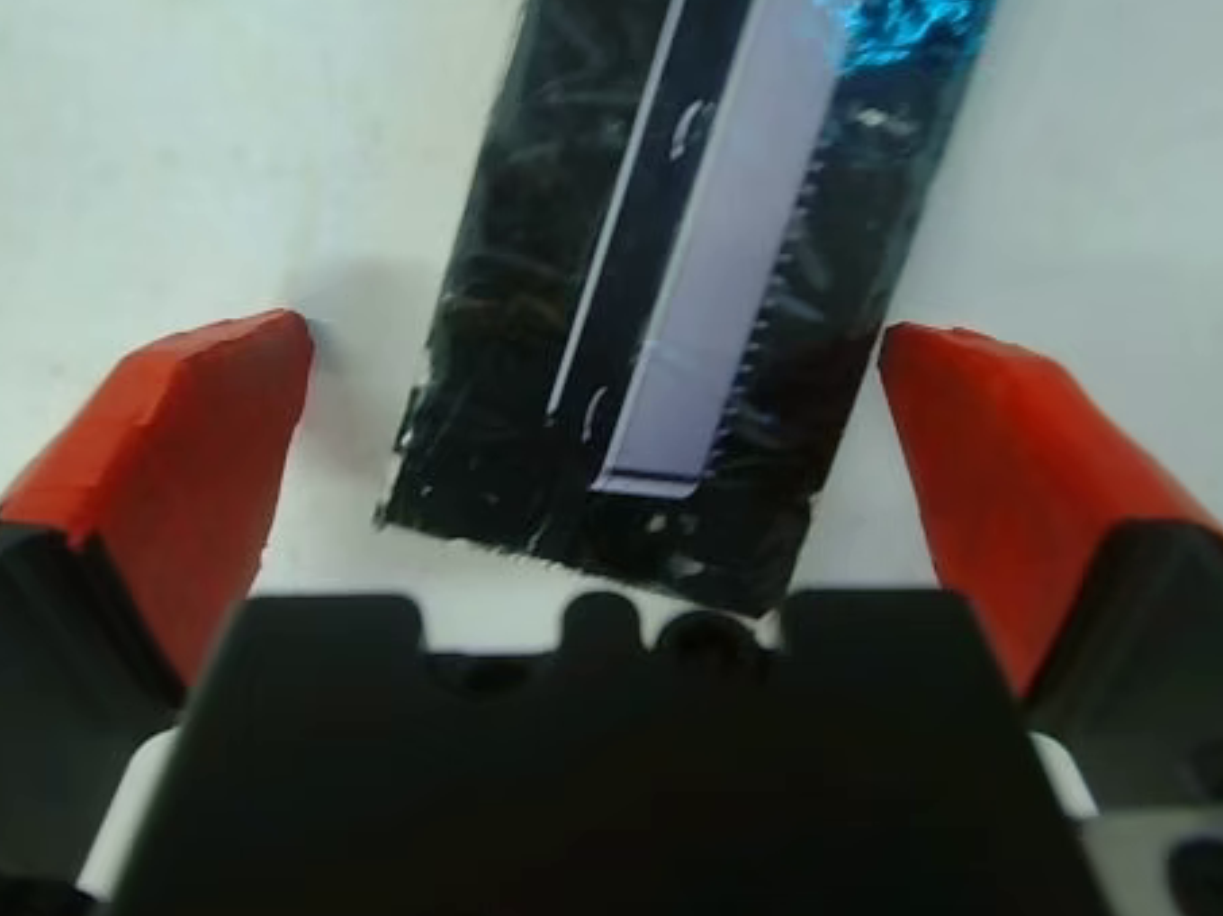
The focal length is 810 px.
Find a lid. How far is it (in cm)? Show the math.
Position in the image: (730, 171)
Edge pixels: (506, 73), (921, 194)
Apparent size = √((921 − 506)² + (194 − 73)²) = 432 px
Physical size ≈ 5.4 cm
Distance from the camera = focal length × physical size / apparent size = 810 × 5.4 / 432 = 10.1 cm
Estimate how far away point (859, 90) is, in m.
0.10
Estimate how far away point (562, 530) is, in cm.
10.6
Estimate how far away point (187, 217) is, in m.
0.12
